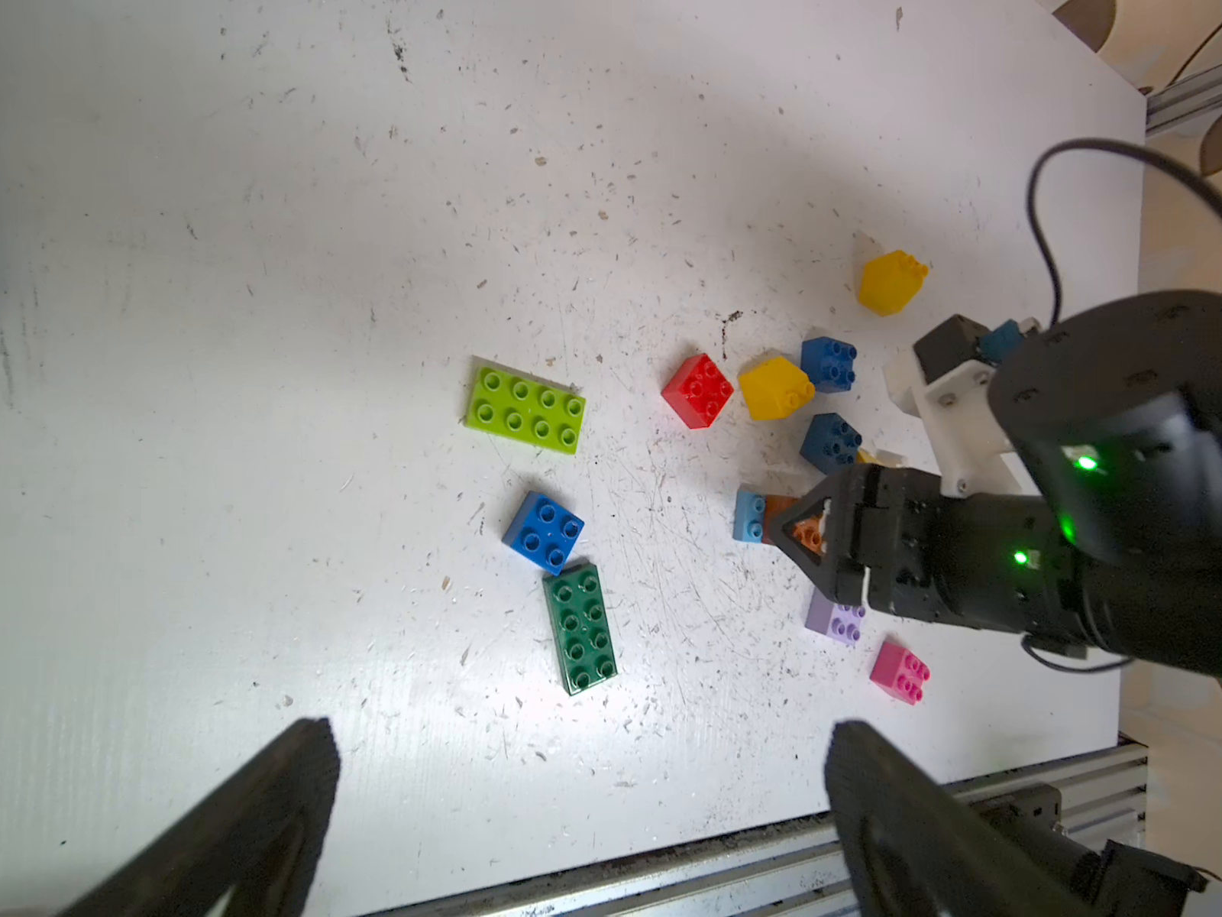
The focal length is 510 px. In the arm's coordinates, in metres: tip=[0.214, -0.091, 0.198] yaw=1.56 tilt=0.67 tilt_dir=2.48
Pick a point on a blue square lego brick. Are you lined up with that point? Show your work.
Blue square lego brick: at (546, 529)
Where the gripper would land if lowered vertically: (425, 580)
Error right in the picture ≈ 0.059 m
Error up in the picture ≈ 0.024 m
Picture right, in the arm's axes = (cos(yaw), sin(yaw)) = (cos(1.56), sin(1.56)) = (0.011, 1.000)
Picture up, in the arm's axes = (-sin(yaw), cos(yaw)) = (-1.000, 0.011)
Move = error right × picture right + error up × picture up = 0.059 × (0.011, 1.000) + 0.024 × (-1.000, 0.011) = (-0.023, 0.059) m
Target = tip + move = (0.214, -0.091) + (-0.023, 0.059) = (0.191, -0.032) m
Distance to move = √((-0.023)² + 0.059²) = 0.063 m
Lined up (within 0.02 m)? 0.063 ≥ 0.02, so no
